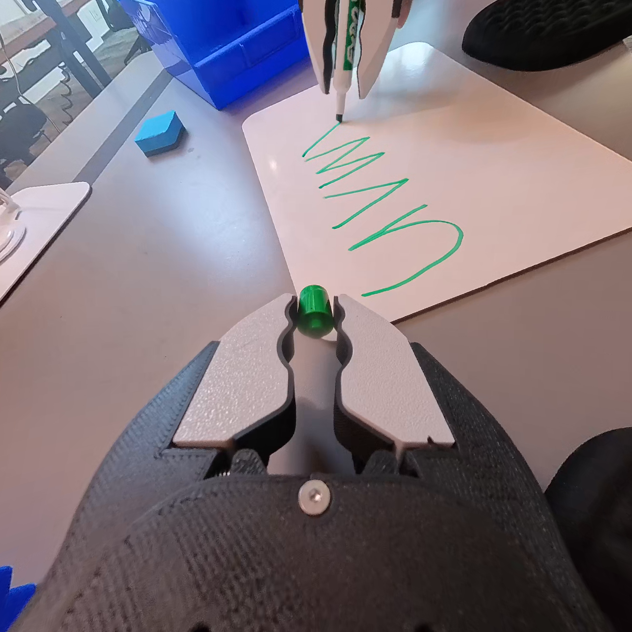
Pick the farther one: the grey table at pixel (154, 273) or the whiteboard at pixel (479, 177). the grey table
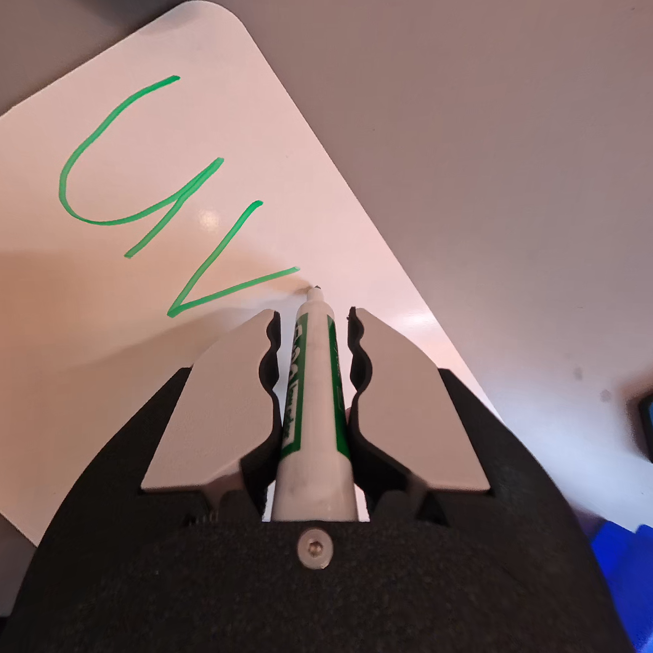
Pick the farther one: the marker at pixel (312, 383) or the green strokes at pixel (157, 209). the green strokes
